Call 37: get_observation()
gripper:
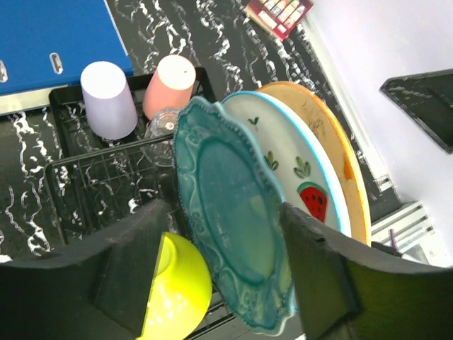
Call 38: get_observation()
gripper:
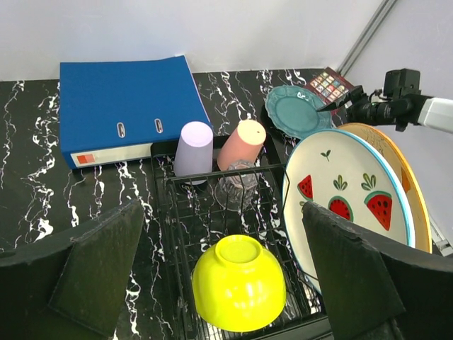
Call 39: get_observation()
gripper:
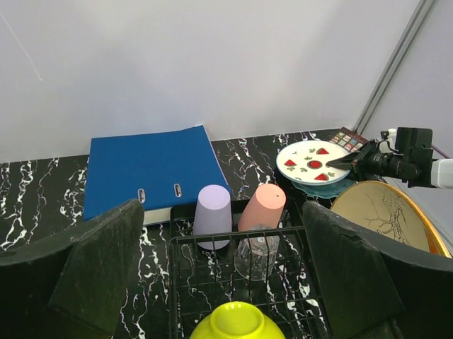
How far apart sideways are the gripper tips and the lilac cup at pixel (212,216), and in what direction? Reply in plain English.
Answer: The horizontal offset in the image from the tool tip to the lilac cup at pixel (212,216) is 1.1 inches to the left.
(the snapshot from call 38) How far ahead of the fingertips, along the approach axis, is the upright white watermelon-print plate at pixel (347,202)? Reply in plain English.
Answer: The gripper's remaining advance to be level with the upright white watermelon-print plate at pixel (347,202) is 3.6 inches.
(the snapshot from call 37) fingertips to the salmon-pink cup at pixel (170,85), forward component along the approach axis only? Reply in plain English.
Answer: For the fingertips to be even with the salmon-pink cup at pixel (170,85), the arm must advance 11.7 inches.
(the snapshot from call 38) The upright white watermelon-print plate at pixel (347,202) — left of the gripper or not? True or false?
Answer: false
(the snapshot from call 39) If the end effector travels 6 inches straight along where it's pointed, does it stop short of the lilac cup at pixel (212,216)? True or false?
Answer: true
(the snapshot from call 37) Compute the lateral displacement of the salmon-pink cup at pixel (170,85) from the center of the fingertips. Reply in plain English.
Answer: Centering the tool tip on the salmon-pink cup at pixel (170,85) calls for a sideways translation of 3.5 inches to the left.
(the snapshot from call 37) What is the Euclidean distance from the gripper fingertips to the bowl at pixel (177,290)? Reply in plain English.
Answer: The gap from the gripper tips to the bowl at pixel (177,290) is around 4.8 inches.
